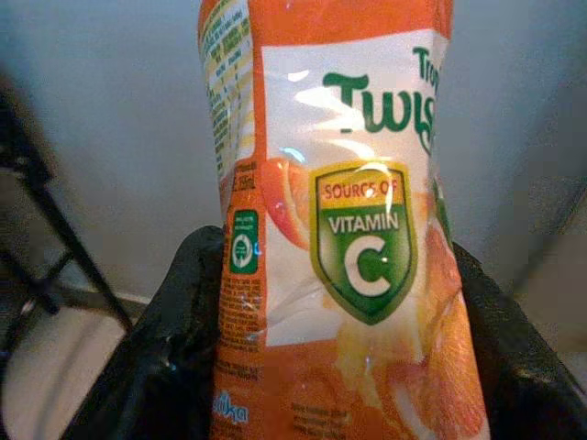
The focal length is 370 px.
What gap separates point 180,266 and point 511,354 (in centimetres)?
6.0

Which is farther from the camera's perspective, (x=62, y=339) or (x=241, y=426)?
(x=62, y=339)

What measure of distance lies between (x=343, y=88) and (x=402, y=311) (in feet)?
0.12

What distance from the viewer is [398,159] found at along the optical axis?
0.200 ft

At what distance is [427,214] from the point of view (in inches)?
2.45

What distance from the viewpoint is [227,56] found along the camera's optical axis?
7.0 cm

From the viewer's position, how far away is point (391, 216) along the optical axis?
60 mm

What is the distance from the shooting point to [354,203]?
6.0cm

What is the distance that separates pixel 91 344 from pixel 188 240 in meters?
0.91

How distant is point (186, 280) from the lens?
69 millimetres

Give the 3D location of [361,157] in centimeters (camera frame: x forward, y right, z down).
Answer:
(6.1, 1.1, -1.0)

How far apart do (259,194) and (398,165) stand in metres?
0.02

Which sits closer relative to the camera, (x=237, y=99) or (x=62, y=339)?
(x=237, y=99)

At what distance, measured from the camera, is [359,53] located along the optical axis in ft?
0.20

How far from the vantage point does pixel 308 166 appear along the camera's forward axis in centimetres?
6.1

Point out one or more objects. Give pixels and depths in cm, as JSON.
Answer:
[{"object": "orange label", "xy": [348, 238], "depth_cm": 6.0}]

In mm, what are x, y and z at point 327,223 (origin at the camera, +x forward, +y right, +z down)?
(60, 6, 1)
